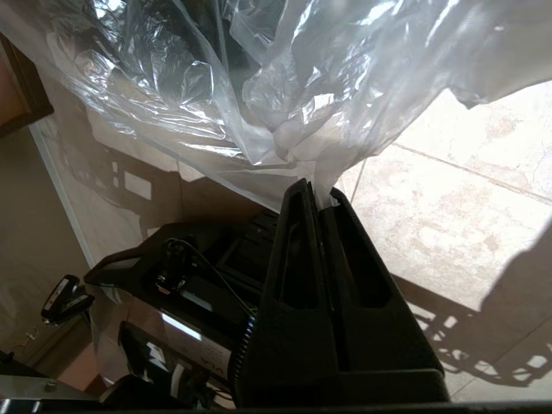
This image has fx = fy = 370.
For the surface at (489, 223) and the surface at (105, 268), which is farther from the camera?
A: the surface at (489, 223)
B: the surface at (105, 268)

B

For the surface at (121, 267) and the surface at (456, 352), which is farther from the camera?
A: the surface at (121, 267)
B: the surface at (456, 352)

B

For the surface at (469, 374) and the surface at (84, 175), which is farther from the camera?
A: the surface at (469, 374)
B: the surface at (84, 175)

B

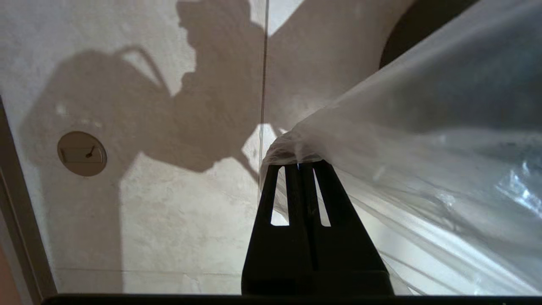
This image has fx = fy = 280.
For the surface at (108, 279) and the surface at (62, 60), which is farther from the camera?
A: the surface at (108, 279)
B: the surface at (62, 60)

A

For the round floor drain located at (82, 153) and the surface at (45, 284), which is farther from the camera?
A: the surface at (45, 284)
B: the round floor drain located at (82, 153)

A

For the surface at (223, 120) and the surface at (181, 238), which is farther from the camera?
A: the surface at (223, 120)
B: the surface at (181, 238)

B

